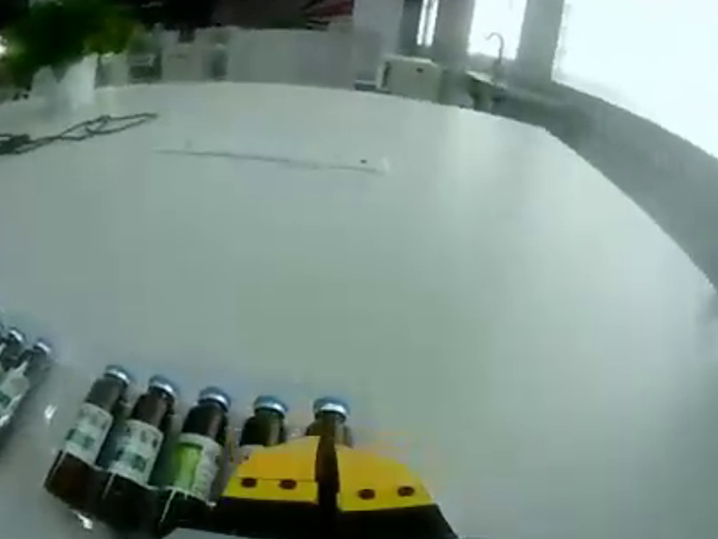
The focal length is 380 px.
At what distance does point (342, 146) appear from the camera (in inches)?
18.88

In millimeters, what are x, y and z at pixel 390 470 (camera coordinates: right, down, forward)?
(9, 54, 91)

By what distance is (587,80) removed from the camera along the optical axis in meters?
1.330

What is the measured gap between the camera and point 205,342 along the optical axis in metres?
0.186

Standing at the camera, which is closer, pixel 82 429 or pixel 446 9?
pixel 82 429

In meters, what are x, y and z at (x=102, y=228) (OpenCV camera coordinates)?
(-0.215, -0.034, 0.261)

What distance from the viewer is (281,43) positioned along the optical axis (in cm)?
129.5

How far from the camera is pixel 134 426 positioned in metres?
0.119

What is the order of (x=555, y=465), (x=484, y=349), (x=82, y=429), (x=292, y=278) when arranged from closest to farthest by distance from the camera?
1. (x=82, y=429)
2. (x=555, y=465)
3. (x=484, y=349)
4. (x=292, y=278)

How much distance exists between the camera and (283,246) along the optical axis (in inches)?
10.67

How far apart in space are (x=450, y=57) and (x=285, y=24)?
6.486 ft

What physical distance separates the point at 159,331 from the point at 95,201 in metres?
0.212

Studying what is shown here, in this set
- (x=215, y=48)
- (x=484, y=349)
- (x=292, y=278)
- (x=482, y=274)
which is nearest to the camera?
(x=484, y=349)

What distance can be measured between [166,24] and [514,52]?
3957mm

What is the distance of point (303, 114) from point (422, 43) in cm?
438.3

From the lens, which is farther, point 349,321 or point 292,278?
point 292,278

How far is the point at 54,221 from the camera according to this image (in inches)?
10.30

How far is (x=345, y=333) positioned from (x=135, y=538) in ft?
0.490

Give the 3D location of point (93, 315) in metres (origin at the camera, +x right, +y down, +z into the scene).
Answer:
(-0.159, 0.029, 0.184)

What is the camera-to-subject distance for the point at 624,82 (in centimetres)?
106.9

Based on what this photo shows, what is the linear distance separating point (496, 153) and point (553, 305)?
0.389 m

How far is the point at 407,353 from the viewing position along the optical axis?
19.9cm

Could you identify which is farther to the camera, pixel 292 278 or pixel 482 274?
pixel 482 274
